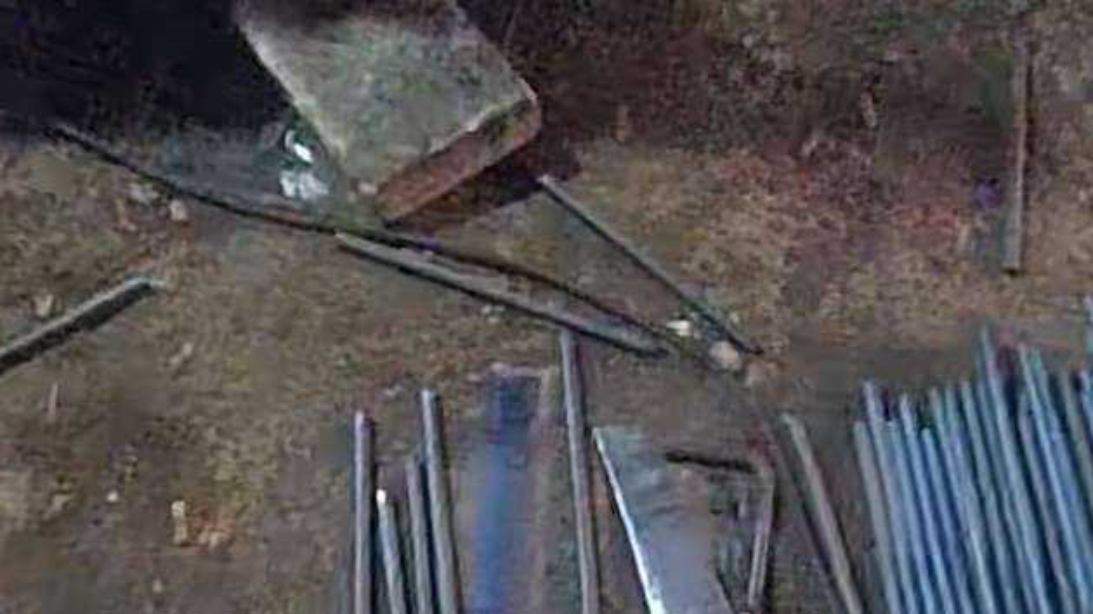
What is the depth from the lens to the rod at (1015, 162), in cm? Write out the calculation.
Opposite edges: (1025, 48), (1011, 275)
Actual span across the line of sight ≈ 25.1 cm
Span in pixels = sqrt((1025 - 1011)^2 + (275 - 48)^2) = 227 px
Focal length ≈ 1160 px
Depth = focal length * actual span / span in pixels = 1160 * 25.1 / 227 = 128.3 cm
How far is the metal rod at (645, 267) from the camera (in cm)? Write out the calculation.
Opposite edges: (539, 176), (757, 357)
Actual span across the line of sight ≈ 28.7 cm
Span in pixels = sqrt((757 - 539)^2 + (357 - 176)^2) = 283 px
Depth = focal length * actual span / span in pixels = 1160 * 28.7 / 283 = 117.6 cm
